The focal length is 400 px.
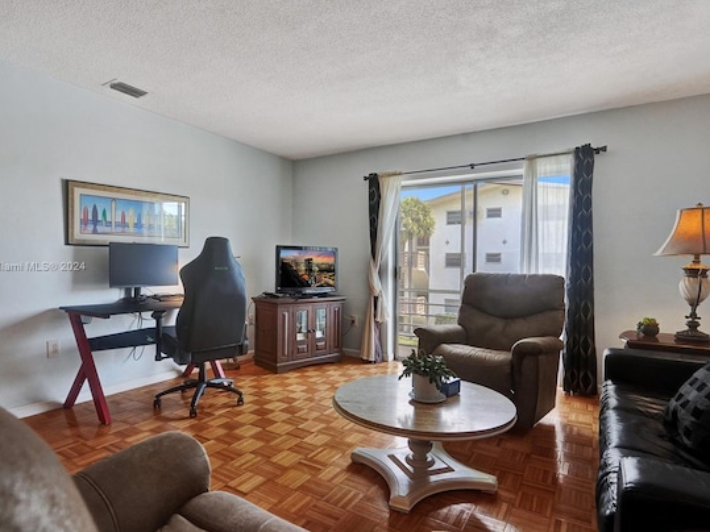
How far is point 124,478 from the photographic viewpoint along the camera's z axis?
0.93m

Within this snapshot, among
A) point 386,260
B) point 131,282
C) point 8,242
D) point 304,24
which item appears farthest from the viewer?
point 386,260

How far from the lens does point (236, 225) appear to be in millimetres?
4290

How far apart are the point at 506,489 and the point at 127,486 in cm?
167

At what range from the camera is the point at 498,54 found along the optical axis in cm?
250

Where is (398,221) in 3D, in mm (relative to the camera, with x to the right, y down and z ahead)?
(472, -487, 4455)

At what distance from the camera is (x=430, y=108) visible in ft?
11.1

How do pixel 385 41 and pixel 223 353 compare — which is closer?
pixel 385 41

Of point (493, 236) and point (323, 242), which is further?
point (323, 242)

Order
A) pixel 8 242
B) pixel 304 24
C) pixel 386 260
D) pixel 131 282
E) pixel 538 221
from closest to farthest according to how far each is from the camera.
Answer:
pixel 304 24 → pixel 8 242 → pixel 131 282 → pixel 538 221 → pixel 386 260

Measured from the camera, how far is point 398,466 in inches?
77.3

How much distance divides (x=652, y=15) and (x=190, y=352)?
129 inches

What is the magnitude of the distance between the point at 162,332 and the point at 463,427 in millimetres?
2266

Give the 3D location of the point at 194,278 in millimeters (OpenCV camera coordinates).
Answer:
(-1086, 84, 2661)

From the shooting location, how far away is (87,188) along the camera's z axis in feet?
9.77

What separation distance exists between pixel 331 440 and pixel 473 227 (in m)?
2.59

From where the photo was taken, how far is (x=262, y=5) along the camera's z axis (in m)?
1.99

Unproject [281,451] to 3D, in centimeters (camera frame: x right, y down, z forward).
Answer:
(-42, 104, 223)

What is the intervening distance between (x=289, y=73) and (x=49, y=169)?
1840mm

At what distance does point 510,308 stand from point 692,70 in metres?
1.94

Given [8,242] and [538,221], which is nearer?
[8,242]

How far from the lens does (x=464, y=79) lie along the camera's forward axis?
284 centimetres

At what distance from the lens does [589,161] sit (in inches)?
133
